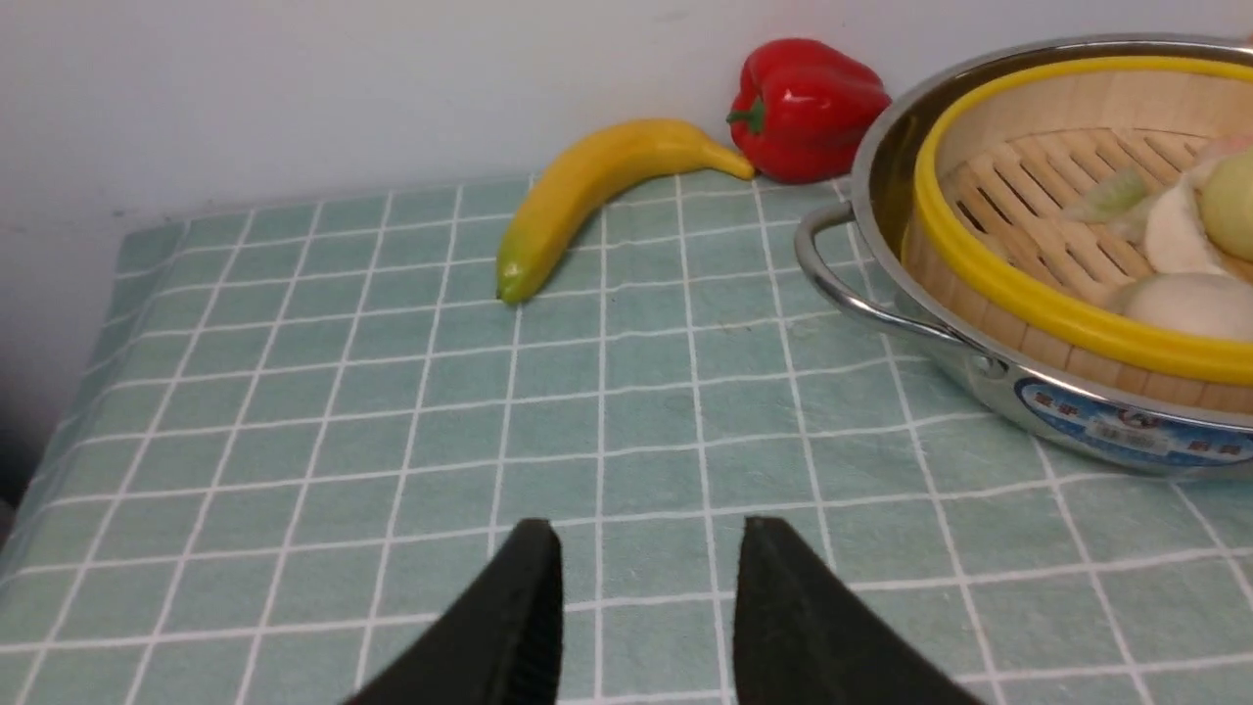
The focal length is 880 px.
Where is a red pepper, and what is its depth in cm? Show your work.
Location: (811, 101)
Endpoints: (768, 176), (834, 49)
Apparent size = sqrt((834 - 768)**2 + (176 - 49)**2) = 143 px
Real size ~ 7.8 cm
Distance from the camera = focal length * real size / apparent size = 880 * 7.8 / 143 = 48.0 cm
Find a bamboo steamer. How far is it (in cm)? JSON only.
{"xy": [1068, 120], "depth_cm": 46.6}
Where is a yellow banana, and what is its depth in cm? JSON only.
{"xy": [641, 150], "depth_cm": 52.9}
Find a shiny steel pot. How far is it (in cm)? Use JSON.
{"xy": [1163, 439], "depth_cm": 31.4}
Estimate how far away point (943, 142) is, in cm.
42.0
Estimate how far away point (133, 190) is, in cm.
58.5
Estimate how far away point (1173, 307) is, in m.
0.32
